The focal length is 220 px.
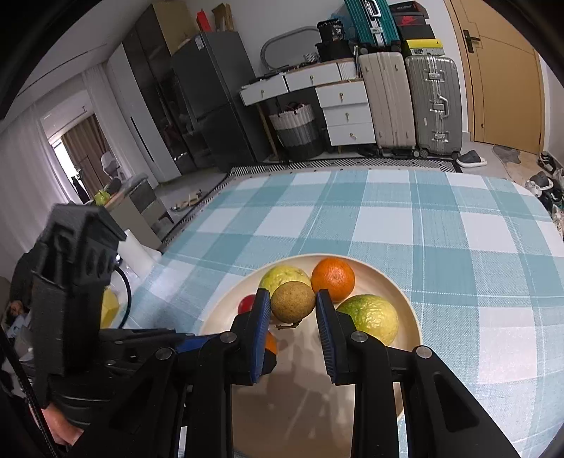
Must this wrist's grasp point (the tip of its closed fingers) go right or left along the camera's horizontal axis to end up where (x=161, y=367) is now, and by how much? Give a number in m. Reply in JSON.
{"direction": "left", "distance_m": 0.047}

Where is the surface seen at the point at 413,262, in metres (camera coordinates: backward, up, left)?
(-0.208, -0.021, -0.131)

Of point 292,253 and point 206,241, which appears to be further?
point 206,241

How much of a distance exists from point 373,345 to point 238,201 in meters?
0.414

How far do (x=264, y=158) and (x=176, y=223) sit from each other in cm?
101.2

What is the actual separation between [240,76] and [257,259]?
2021 millimetres

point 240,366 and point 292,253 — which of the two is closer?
point 240,366

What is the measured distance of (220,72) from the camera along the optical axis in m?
1.313

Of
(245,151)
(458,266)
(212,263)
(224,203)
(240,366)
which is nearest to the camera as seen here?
(240,366)

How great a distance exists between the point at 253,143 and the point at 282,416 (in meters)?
2.009

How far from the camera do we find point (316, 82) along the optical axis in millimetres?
1202

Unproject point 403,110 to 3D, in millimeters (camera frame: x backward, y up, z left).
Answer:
(-1092, 877, -728)

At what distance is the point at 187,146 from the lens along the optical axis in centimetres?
220.4

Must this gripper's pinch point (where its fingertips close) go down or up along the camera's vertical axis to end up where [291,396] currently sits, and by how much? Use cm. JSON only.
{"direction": "down", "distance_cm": 8.9}

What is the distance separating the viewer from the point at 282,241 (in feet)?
0.987

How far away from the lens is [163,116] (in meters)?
1.933

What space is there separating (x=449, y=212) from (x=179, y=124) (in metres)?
2.669

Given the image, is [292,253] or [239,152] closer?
[292,253]

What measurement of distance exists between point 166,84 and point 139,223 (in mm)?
1821

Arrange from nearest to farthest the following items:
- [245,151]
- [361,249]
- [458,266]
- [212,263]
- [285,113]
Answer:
1. [458,266]
2. [361,249]
3. [212,263]
4. [285,113]
5. [245,151]

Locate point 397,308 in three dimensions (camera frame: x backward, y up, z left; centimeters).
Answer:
(-15.9, -5.4, -8.6)

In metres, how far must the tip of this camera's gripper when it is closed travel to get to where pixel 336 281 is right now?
0.068

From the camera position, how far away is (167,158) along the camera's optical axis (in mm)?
2428

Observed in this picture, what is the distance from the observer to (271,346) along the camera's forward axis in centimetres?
14.3

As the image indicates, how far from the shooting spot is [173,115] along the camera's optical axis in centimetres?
189.9

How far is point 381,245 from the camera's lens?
241 mm

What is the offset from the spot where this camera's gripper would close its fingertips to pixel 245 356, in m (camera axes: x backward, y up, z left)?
(0.059, -0.005, 0.018)
